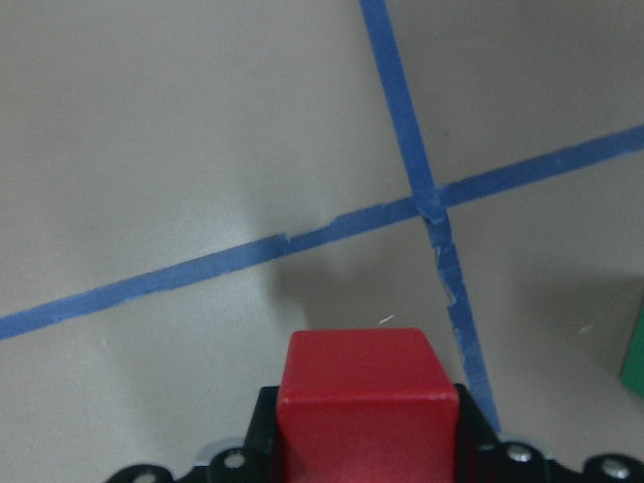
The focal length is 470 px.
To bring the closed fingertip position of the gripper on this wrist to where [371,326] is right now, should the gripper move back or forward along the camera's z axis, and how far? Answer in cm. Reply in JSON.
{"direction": "forward", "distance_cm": 4.8}

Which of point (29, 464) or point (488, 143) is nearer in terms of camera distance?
point (488, 143)

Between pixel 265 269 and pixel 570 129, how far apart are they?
14.2cm

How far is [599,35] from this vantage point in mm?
189

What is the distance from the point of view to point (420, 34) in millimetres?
190

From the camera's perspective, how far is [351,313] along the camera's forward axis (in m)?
0.208

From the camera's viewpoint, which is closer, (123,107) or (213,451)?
(123,107)

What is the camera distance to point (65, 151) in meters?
0.199

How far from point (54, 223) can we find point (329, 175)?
0.122 m

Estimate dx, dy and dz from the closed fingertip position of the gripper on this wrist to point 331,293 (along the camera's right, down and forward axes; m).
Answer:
(-0.009, -0.035, 0.046)

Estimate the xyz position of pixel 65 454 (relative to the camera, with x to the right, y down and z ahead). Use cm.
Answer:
(-12.2, 10.0, 22.0)

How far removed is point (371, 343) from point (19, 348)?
16.5 cm

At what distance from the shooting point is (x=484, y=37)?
0.189 m

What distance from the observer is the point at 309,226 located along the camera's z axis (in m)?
0.202

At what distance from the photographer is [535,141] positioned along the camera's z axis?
0.641ft

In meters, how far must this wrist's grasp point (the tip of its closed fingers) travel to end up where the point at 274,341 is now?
0.062

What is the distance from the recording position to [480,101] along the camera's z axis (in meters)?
0.193

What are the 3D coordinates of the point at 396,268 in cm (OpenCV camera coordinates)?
(3.2, 1.1, 20.4)

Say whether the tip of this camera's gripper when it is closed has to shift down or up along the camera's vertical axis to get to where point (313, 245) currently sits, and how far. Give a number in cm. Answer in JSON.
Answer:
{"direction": "up", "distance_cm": 5.7}

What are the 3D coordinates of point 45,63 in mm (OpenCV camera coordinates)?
(-116, -75, 194)

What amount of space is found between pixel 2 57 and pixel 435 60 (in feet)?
0.590

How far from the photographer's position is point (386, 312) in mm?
207

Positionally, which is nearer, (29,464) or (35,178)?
(35,178)

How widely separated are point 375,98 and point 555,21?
78 millimetres

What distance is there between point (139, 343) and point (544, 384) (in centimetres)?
18.4
